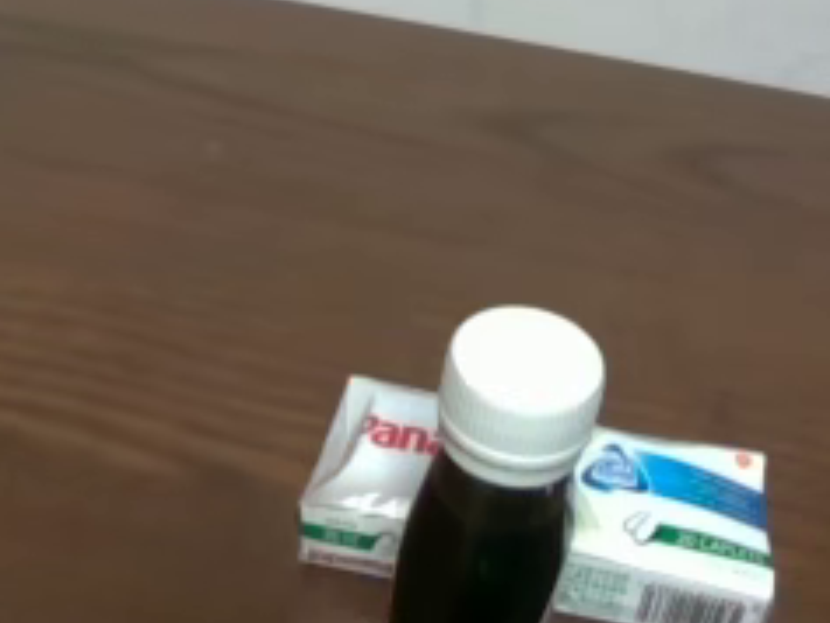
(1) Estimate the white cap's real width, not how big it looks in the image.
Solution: 2.9cm
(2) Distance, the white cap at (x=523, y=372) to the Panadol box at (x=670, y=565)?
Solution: 10.0cm
